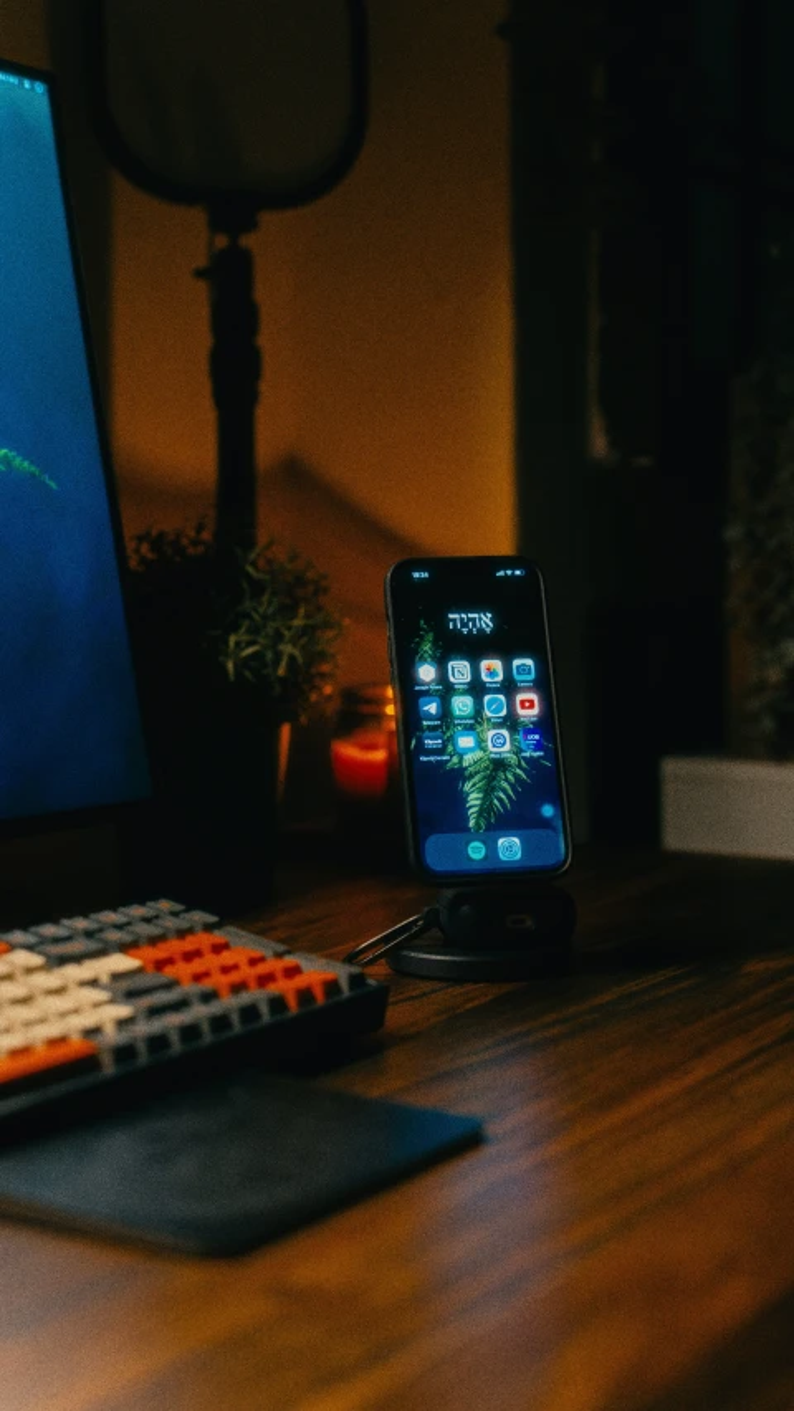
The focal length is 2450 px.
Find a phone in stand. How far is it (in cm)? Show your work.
Pixel: (478, 722)
Edge pixels: (455, 559), (498, 884)
Apparent size = √((498 − 455)² + (884 − 559)²) = 328 px
Actual size ≈ 16.1 cm
Depth = focal length × actual size / apparent size = 2450 × 16.1 / 328 = 120.3 cm
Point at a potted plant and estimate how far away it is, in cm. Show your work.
Pixel: (224, 702)
Edge pixels: (207, 530), (210, 903)
Apparent size = √((210 − 207)² + (903 − 530)²) = 373 px
Actual size ≈ 19.4 cm
Depth = focal length × actual size / apparent size = 2450 × 19.4 / 373 = 127.4 cm
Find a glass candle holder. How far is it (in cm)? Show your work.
Pixel: (366, 746)
Edge pixels: (364, 803), (366, 685)
Apparent size = √((366 − 364)² + (803 − 685)²) = 118 px
Actual size ≈ 6.8 cm
Depth = focal length × actual size / apparent size = 2450 × 6.8 / 118 = 141.2 cm
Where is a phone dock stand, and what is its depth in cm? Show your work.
Pixel: (482, 935)
Edge pixels: (346, 956), (574, 922)
Apparent size = √((574 − 346)² + (956 − 922)²) = 231 px
Actual size ≈ 11.0 cm
Depth = focal length × actual size / apparent size = 2450 × 11.0 / 231 = 116.7 cm
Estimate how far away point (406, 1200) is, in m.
0.908
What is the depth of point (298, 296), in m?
1.524
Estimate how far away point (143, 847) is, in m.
1.273
